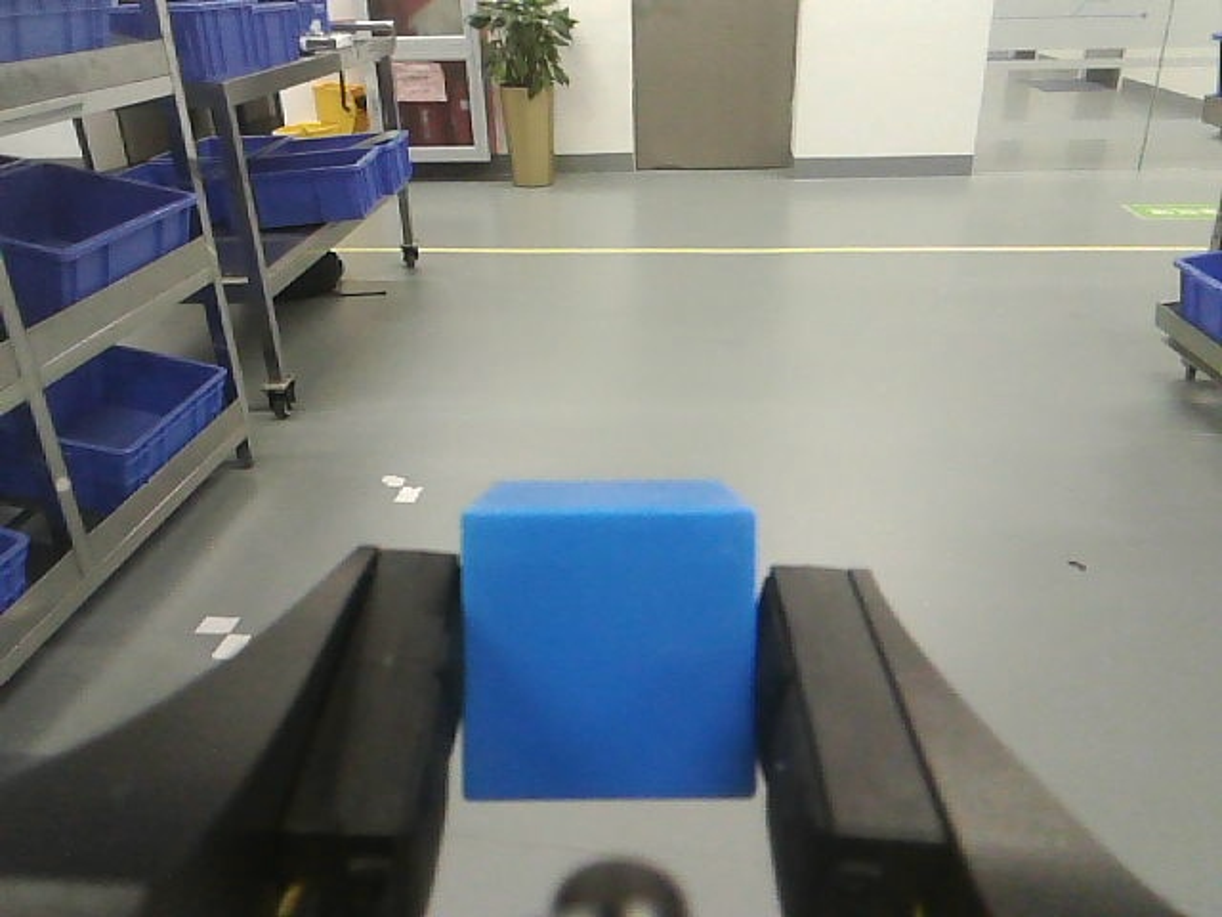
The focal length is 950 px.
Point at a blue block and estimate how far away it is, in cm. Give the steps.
Position in the image: (608, 593)
Opposite edges: (609, 482), (609, 797)
Span in the image = 797 − 482 = 315 px
Actual span ≈ 3.6 cm
Depth = focal length × actual span ÷ span in the image = 950 × 3.6 ÷ 315 = 10.9 cm
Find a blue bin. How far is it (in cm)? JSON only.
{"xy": [128, 409], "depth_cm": 217.5}
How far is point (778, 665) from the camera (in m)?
0.10
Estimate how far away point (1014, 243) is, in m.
3.71
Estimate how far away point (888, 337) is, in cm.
289.5
